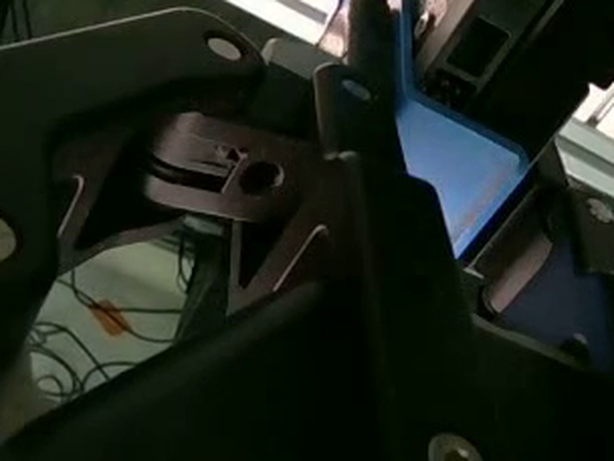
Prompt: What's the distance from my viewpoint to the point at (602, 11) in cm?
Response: 11.6 cm.

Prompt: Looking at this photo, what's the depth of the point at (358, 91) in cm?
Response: 11.4 cm.

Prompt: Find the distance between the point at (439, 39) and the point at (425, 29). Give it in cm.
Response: 1.0 cm.

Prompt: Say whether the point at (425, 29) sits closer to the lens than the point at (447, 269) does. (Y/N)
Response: N.

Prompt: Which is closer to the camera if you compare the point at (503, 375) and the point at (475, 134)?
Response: The point at (503, 375).

